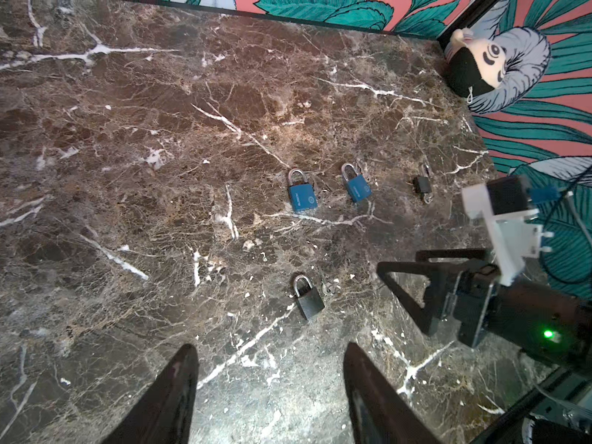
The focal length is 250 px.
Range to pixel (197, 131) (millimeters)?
~335 mm
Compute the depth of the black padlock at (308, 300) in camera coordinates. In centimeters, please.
~33.3 cm
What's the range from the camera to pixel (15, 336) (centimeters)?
~21.0 cm
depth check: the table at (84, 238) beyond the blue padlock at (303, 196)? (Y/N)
N
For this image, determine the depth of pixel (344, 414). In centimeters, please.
~32.9 cm
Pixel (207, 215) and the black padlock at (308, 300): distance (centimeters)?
~16.9 cm
